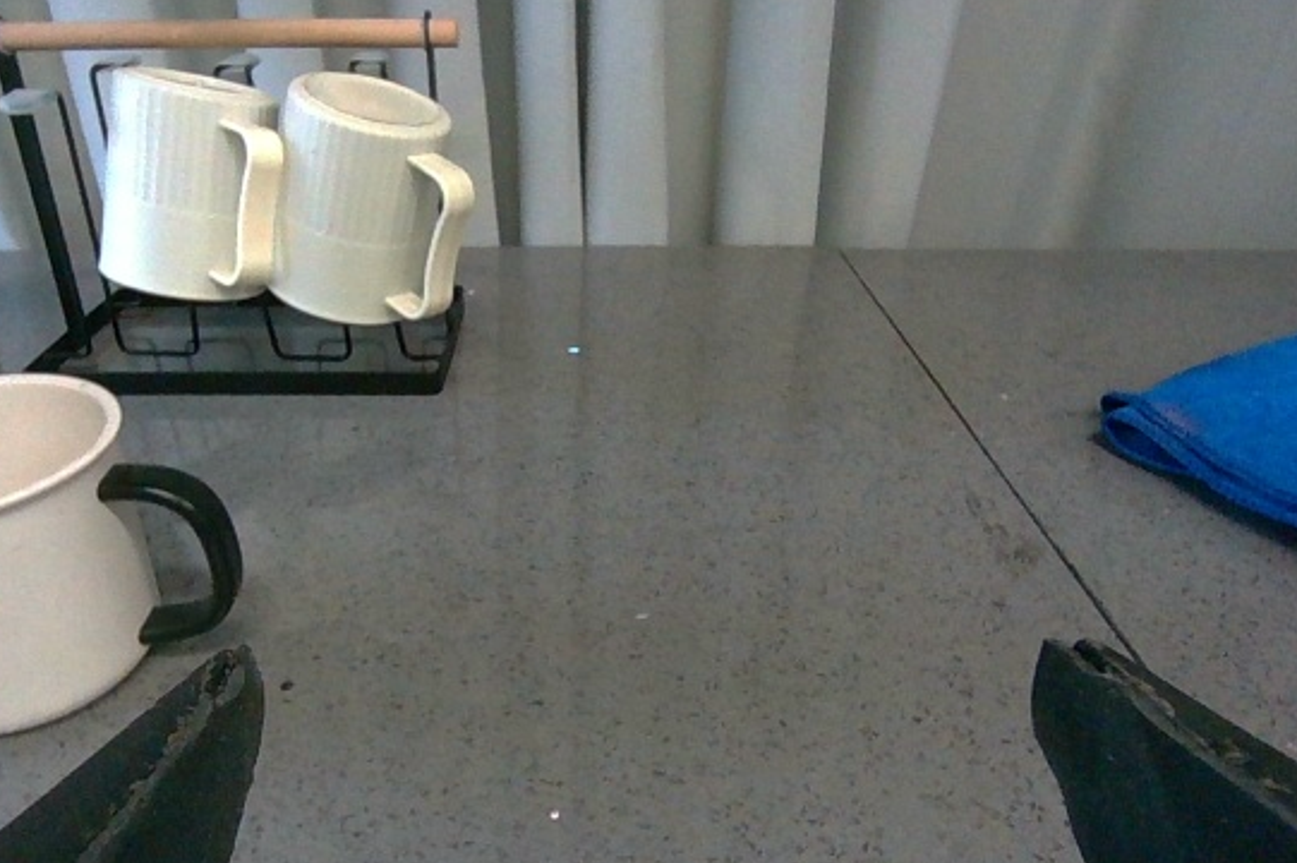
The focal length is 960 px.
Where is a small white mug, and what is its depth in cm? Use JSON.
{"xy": [195, 147], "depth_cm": 43.3}
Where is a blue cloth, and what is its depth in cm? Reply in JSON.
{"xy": [1223, 423], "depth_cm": 42.2}
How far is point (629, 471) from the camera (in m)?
0.44
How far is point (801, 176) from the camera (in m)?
0.70
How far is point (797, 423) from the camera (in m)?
0.48
